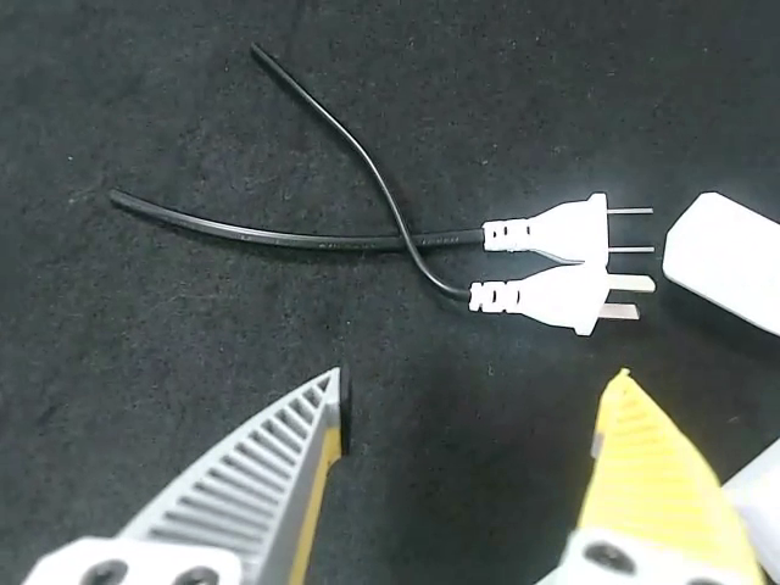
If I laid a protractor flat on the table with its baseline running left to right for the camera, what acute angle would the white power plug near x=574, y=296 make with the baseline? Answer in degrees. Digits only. 0
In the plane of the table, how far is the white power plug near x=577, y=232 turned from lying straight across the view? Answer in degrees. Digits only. 2
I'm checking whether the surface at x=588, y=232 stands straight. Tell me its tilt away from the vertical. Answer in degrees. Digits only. 73
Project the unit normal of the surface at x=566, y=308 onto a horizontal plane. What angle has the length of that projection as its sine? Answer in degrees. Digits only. 48
